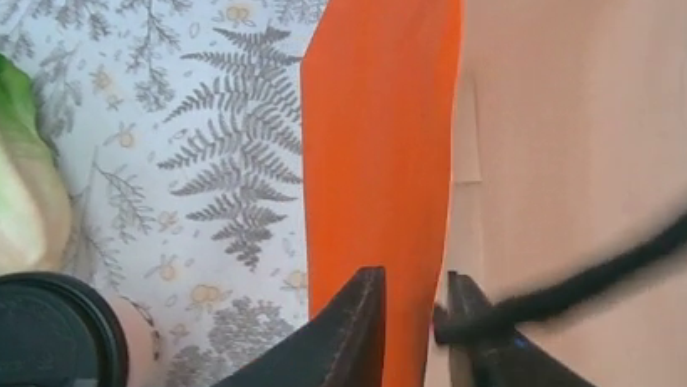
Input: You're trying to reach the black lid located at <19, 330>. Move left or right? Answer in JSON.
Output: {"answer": "left"}
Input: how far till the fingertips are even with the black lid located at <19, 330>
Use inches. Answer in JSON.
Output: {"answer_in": 2.3}
